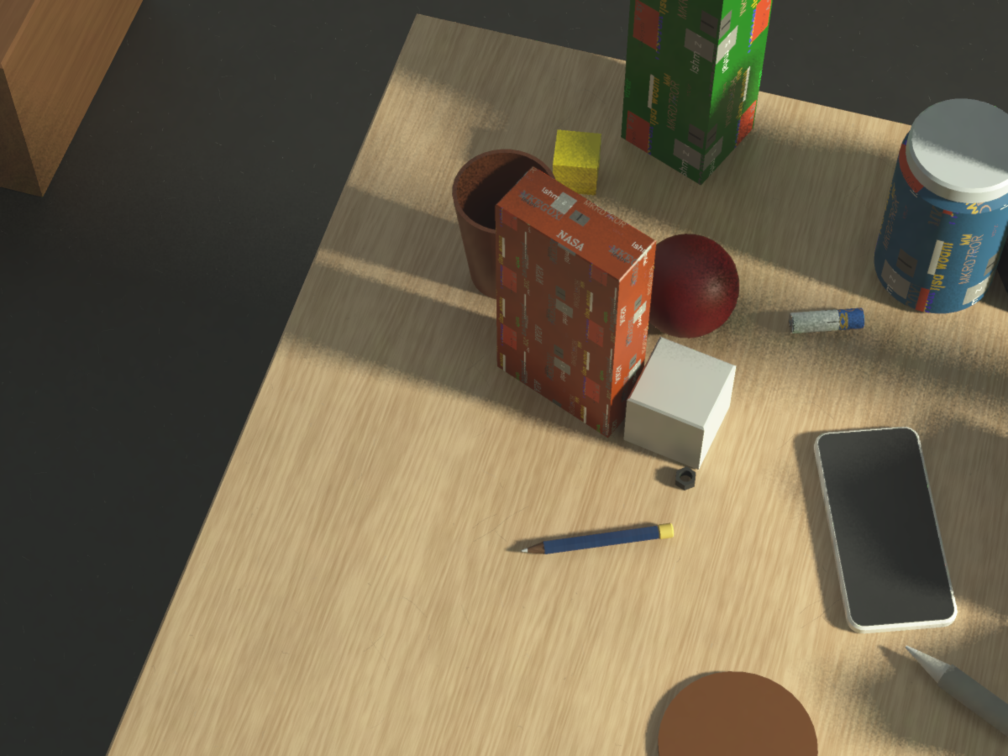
1. Next, the distance between the phone near column 884, row 530 and the box near column 571, row 299. Answer in cm.
26
2. From the viewpoint of this shot, is the box near column 571, row 299 under 200 cm away? (Y/N)
Y
3. What distance separates the block near column 679, row 402 from the camera, in cm?
140
4. If I'm looking through this camera, how far away is the spot at column 442, row 199, in cm?
155
5. Please report the distance between the lens and the spot at column 690, row 110. Answer in cm.
150
6. closest to cam between the spot at column 779, row 91 and the spot at column 549, row 383?
spot at column 549, row 383
7. How far back from the lens is the battery near column 826, row 320, in cm?
148
8. distance camera the phone near column 884, row 530
Answer in cm.
140
